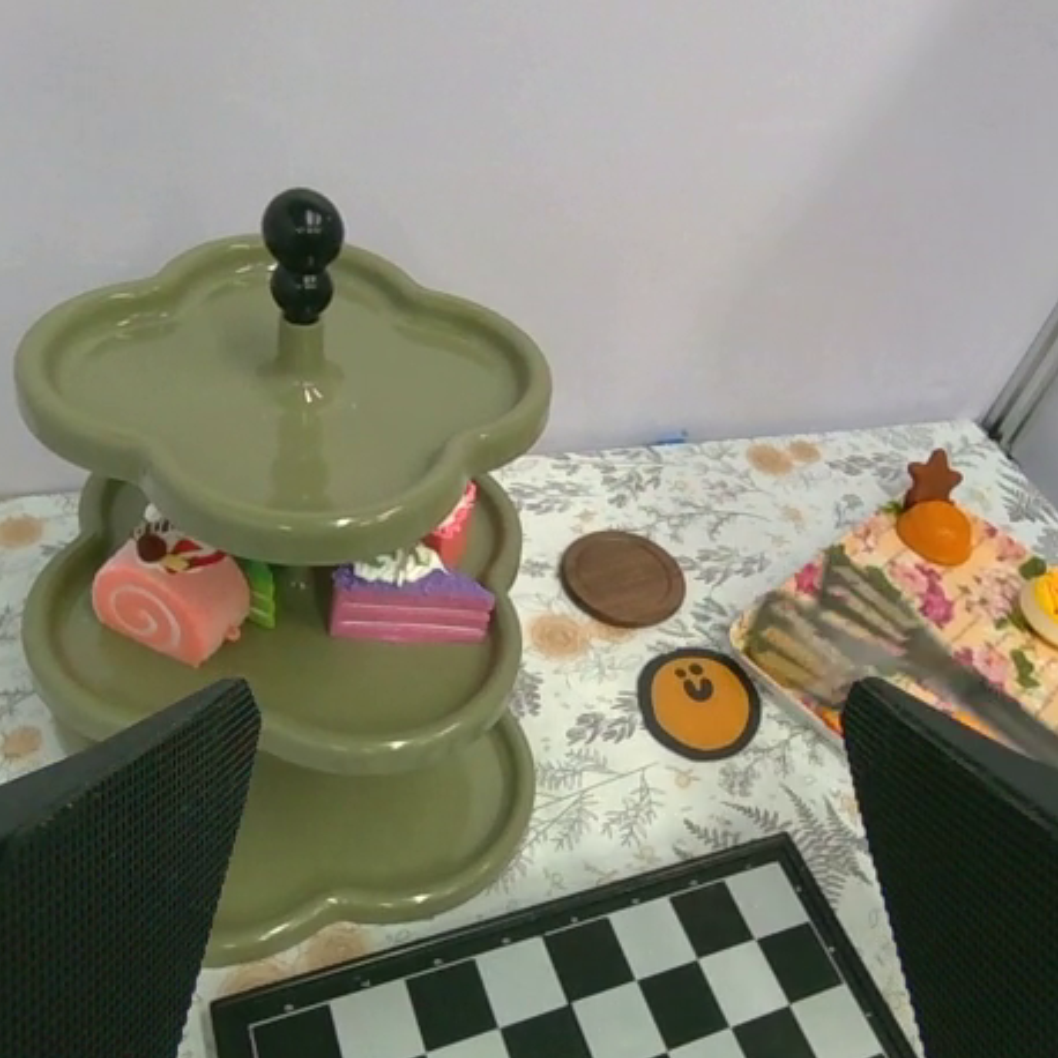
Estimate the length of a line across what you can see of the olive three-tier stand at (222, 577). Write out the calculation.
Real size ~ 21.4 cm
Endpoints: (36, 583), (516, 570)
Size in pixels = sqrt((516 - 36)**2 + (583 - 570)**2) = 480 px
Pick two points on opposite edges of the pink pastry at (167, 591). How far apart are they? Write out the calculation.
Real size ~ 5.8 cm
Endpoints: (111, 559), (238, 631)
Size in pixels = sqrt((238 - 111)**2 + (631 - 559)**2) = 146 px
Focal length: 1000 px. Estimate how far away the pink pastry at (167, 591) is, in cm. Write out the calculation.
Depth = focal length * real size / size in pixels = 1000 * 5.8 / 146 = 39.7 cm
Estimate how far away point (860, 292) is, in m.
0.796
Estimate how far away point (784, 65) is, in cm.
62.4
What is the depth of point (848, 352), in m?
0.844
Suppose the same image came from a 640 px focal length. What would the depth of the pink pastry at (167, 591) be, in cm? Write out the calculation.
Depth = focal length * real size / size in pixels = 640 * 5.8 / 146 = 25.4 cm
